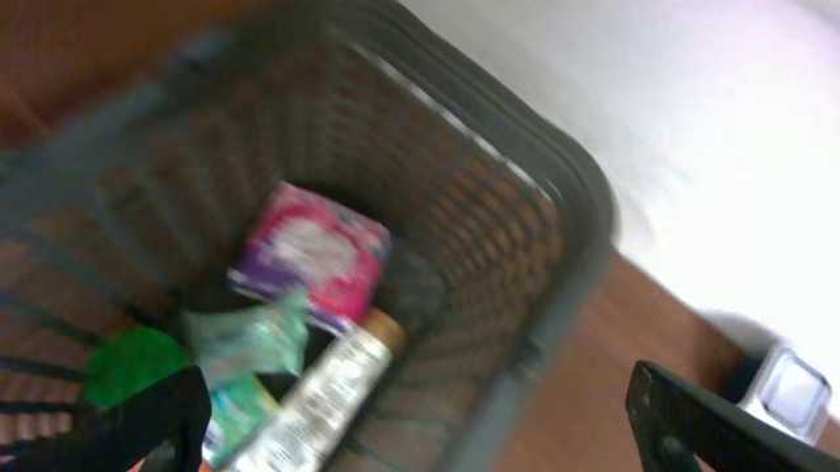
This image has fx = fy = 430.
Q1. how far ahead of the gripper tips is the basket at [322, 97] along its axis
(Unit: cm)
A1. About 35.1 cm, forward only.

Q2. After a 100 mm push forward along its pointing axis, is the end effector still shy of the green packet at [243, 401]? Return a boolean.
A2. True

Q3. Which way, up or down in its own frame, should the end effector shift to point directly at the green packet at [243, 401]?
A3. Move the gripper down.

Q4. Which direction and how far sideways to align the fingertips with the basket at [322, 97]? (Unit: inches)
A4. Approximately 3.7 in to the left.

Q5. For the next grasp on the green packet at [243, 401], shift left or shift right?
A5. Left.

